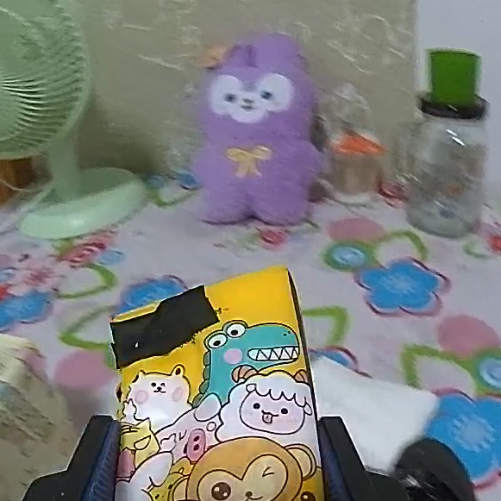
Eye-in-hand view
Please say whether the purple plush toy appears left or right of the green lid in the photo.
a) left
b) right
a)
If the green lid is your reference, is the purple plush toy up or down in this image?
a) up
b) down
b)
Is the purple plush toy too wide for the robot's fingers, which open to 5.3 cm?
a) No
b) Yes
b)
